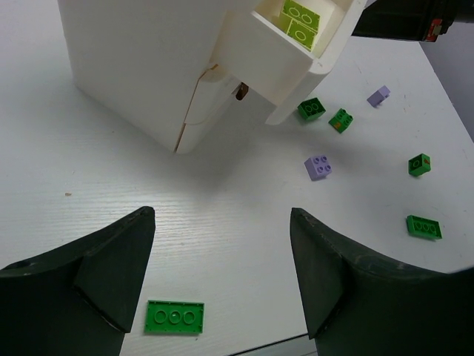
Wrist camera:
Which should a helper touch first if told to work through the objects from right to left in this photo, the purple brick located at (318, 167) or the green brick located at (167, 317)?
the purple brick

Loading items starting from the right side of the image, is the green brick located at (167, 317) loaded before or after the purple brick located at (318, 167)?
after

